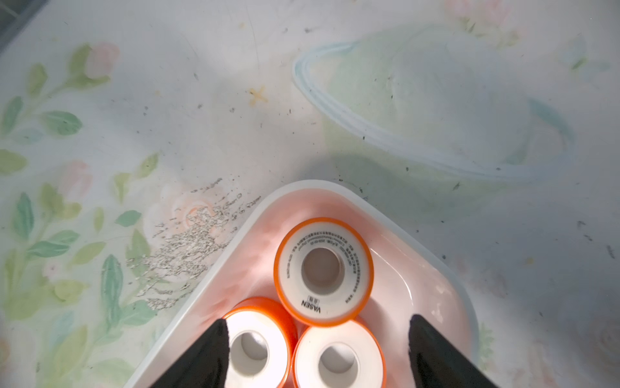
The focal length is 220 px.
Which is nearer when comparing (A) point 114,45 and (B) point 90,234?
(B) point 90,234

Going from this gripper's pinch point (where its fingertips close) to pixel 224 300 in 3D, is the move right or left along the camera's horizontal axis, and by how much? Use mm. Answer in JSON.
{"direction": "left", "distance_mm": 84}

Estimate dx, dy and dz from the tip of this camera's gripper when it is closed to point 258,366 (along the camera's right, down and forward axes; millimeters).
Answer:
(-41, 65, 68)

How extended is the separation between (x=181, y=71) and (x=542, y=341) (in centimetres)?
43.2

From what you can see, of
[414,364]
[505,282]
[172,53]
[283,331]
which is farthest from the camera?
[172,53]

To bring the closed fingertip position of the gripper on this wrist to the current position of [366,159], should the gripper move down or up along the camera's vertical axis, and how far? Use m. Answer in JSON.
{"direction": "up", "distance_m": 0.089}

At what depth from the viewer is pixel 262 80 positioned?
0.781ft

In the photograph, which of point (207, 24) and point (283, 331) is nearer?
point (283, 331)

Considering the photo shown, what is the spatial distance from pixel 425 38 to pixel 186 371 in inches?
12.26

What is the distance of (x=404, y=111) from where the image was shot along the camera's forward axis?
0.730 ft

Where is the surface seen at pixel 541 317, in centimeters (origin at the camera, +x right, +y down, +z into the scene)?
(20.0, 9.5, 18.9)

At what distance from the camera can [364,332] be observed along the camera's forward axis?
15.3 centimetres

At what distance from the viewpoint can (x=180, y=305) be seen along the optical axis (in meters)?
0.21

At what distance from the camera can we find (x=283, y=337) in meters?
0.15

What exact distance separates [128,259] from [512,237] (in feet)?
1.23

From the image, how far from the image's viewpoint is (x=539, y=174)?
206mm

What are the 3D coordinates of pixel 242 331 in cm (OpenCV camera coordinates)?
(-5.1, 8.9, 16.0)

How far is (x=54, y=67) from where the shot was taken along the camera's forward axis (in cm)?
25.8

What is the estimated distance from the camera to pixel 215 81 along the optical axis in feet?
0.79

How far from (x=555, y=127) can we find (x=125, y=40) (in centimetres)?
47.2

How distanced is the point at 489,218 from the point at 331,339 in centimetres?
17.7

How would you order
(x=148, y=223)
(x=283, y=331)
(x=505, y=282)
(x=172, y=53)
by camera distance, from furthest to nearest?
1. (x=172, y=53)
2. (x=148, y=223)
3. (x=505, y=282)
4. (x=283, y=331)

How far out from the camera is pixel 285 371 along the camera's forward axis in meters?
0.15

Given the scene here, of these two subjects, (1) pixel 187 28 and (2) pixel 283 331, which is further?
(1) pixel 187 28

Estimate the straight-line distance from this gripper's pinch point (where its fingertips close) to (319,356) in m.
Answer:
0.08

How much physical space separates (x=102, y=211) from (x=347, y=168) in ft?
0.86

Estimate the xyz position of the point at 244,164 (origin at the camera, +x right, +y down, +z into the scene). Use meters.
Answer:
(-0.071, -0.035, 0.226)
